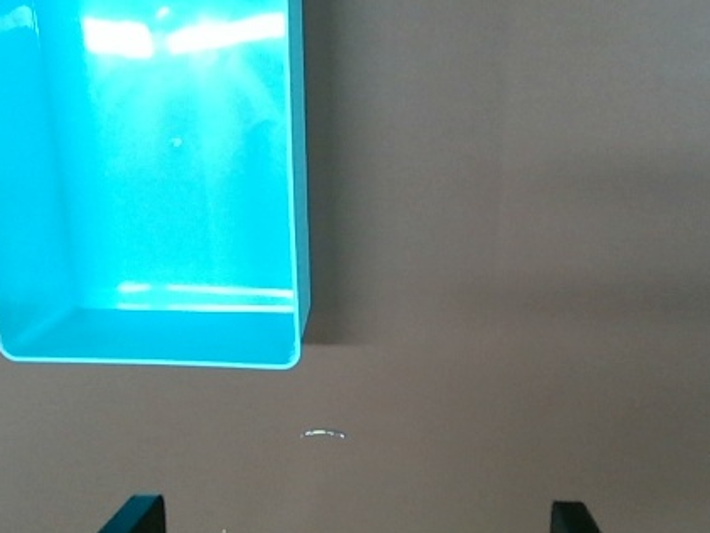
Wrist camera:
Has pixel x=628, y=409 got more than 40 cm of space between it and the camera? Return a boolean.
True
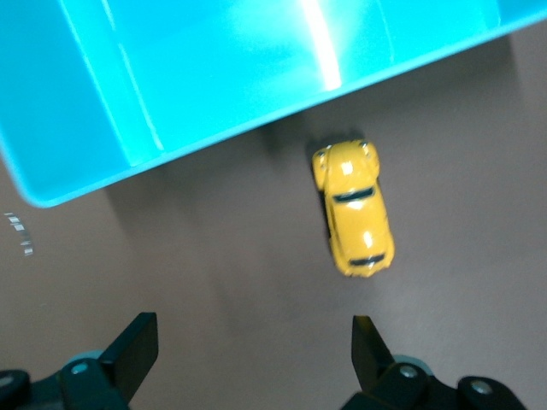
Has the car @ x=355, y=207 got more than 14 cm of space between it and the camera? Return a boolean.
True
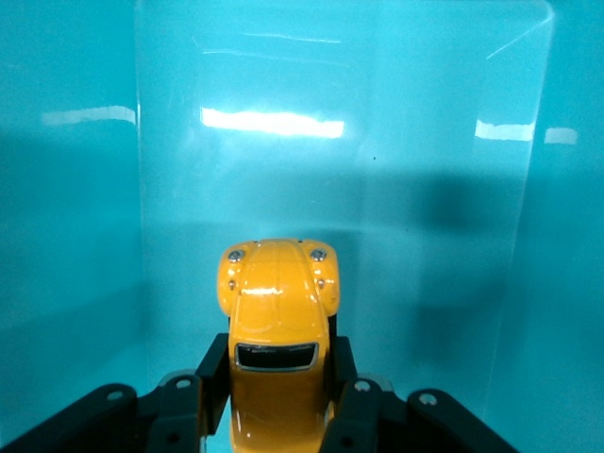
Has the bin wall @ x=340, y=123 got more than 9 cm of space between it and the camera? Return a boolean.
True
